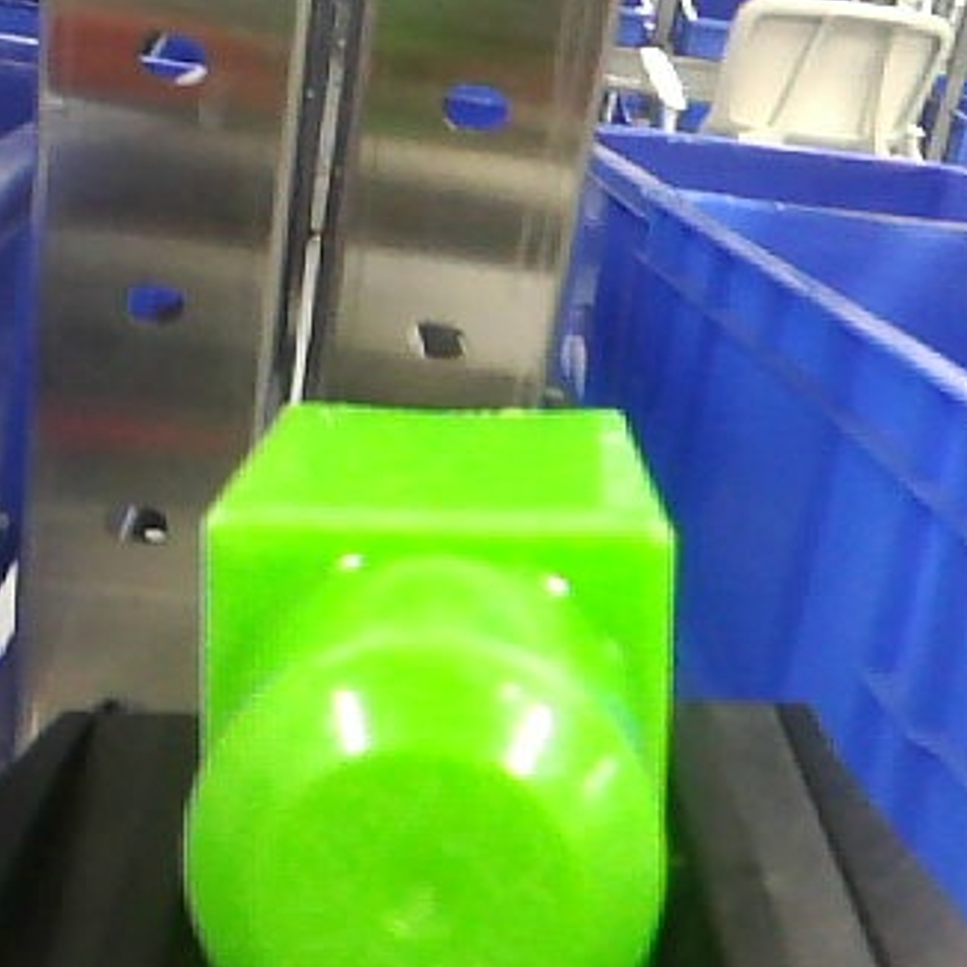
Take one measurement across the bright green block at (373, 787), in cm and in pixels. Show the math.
True span ~ 2.8 cm
Edges: (201, 783), (664, 795)
Span in pixels = sqrt((664 - 201)**2 + (795 - 783)**2) = 463 px
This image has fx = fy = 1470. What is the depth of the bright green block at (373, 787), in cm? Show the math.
Depth = focal length * true span / span in pixels = 1470 * 2.8 / 463 = 8.9 cm
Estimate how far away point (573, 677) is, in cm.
8.8
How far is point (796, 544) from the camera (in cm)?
42.2
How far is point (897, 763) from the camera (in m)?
0.35
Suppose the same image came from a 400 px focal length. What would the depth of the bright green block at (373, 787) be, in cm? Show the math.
Depth = focal length * true span / span in pixels = 400 * 2.8 / 463 = 2.4 cm
